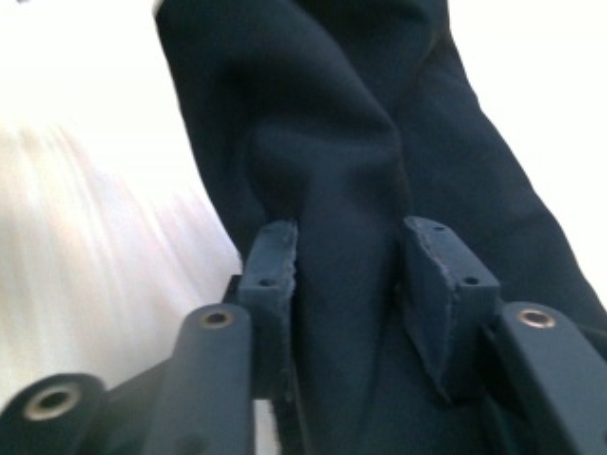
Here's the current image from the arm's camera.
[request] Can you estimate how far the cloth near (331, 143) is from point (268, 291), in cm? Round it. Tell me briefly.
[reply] Somewhere around 6 cm.
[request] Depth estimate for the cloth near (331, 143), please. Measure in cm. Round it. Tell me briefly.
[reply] Approximately 12 cm.
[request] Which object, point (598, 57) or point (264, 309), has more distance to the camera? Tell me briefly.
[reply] Point (598, 57), by depth.
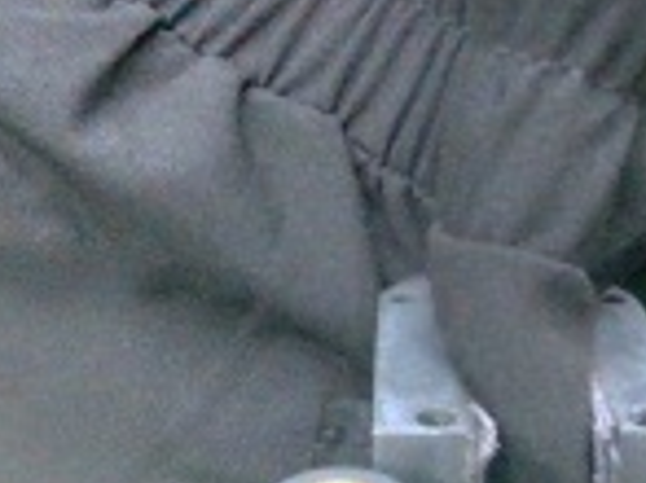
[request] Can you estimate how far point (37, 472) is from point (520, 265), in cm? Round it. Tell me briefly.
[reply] Somewhere around 7 cm.
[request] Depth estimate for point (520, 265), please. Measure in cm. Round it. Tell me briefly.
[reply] Approximately 9 cm.
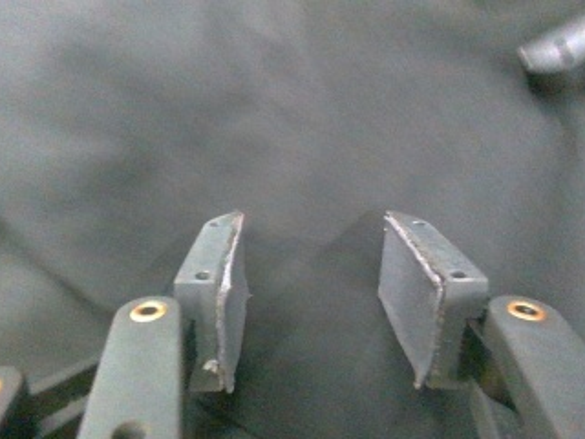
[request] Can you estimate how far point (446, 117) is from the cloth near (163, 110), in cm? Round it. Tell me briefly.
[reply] Somewhere around 11 cm.
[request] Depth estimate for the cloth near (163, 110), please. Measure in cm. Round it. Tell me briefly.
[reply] Approximately 15 cm.
